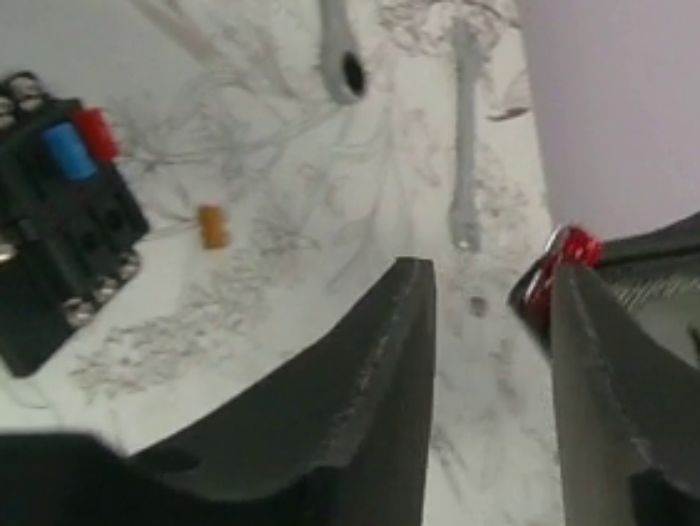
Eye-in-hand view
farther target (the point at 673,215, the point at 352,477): the point at 673,215
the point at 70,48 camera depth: 15.1 in
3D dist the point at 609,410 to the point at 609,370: 0.4 in
